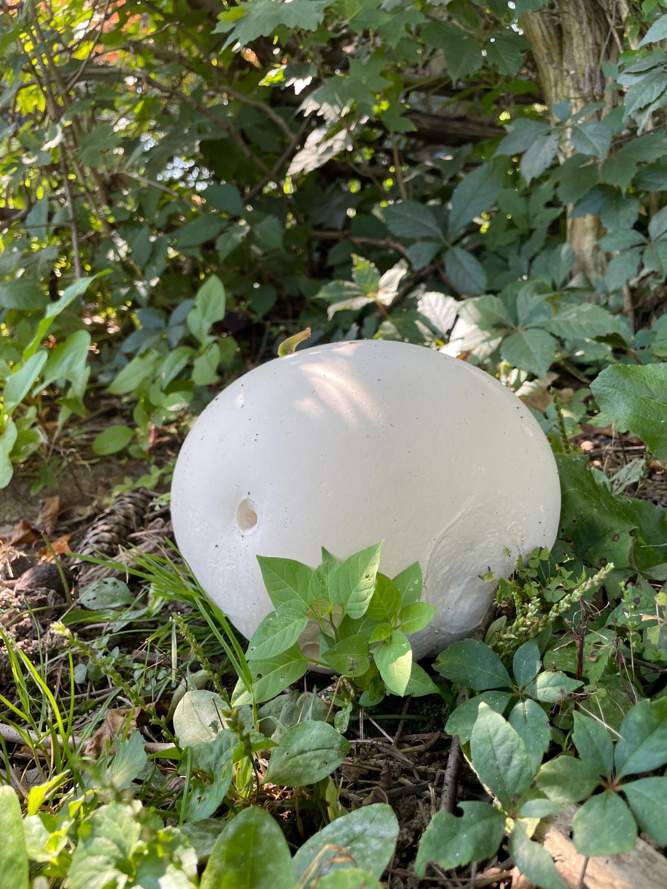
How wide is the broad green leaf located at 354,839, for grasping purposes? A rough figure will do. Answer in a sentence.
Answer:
It measures about 4cm.
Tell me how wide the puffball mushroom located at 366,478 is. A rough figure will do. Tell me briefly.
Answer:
roughly 25cm
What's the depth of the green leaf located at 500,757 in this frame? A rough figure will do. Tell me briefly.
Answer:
Somewhere near 51cm.
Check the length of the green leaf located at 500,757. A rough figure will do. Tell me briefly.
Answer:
Roughly 6cm at its longest.
